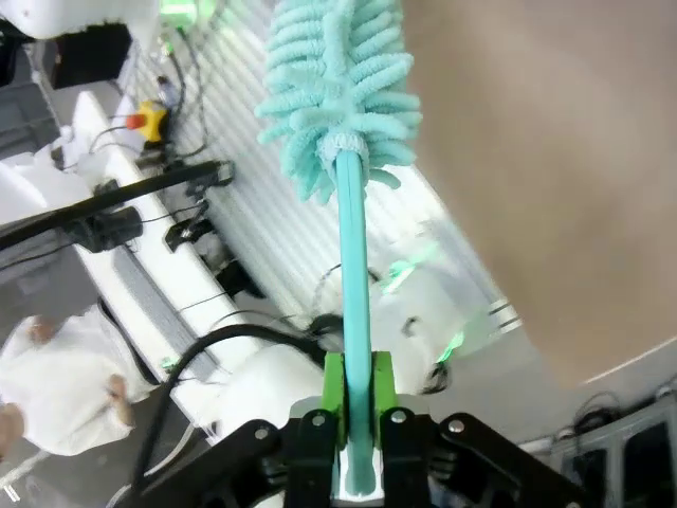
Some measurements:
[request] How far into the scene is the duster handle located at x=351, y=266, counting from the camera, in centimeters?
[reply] 13.4 cm.
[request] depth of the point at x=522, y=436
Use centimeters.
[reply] 143.6 cm.
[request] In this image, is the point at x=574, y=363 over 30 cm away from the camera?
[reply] Yes.
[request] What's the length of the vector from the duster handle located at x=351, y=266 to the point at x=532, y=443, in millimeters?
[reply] 1749 mm.
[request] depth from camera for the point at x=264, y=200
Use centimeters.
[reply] 73.4 cm.
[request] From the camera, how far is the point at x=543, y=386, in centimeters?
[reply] 129.3 cm.
